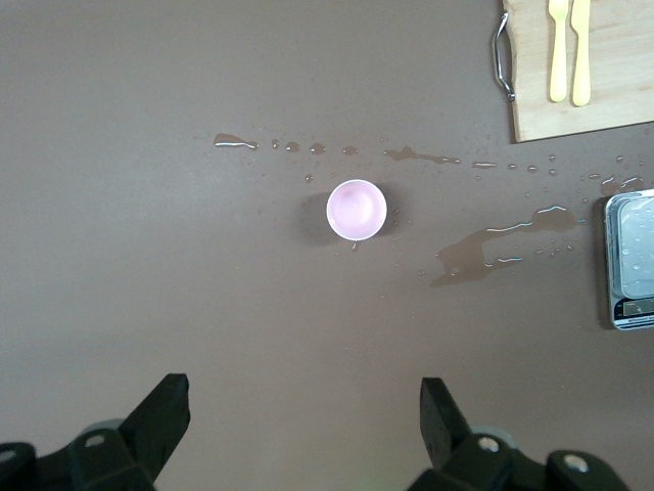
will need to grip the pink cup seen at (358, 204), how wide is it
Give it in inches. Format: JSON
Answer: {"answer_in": 3.3}
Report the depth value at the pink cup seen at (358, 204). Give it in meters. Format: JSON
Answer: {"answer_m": 0.571}
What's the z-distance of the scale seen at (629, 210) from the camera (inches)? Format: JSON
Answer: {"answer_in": 21.4}
